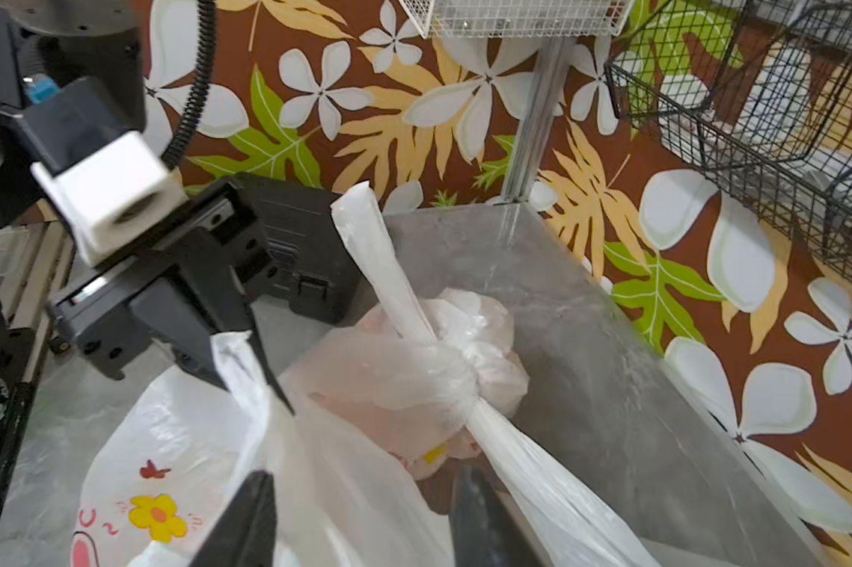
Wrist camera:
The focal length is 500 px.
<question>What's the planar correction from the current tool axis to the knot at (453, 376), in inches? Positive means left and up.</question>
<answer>[-2.7, -7.5]</answer>
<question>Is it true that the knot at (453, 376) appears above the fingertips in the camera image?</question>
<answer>yes</answer>
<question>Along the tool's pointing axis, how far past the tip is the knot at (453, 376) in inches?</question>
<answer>9.0</answer>
